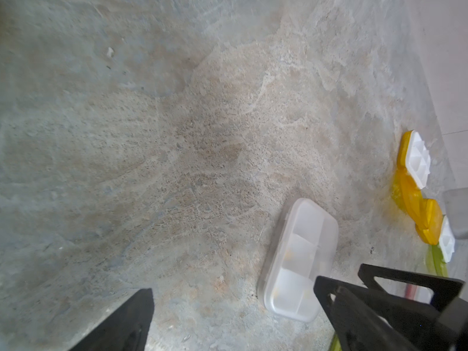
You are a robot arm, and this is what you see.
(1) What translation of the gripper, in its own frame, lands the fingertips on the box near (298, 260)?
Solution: 5.4 cm to the right; 5.9 cm down; 7.5 cm forward
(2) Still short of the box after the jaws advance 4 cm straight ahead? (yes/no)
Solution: yes
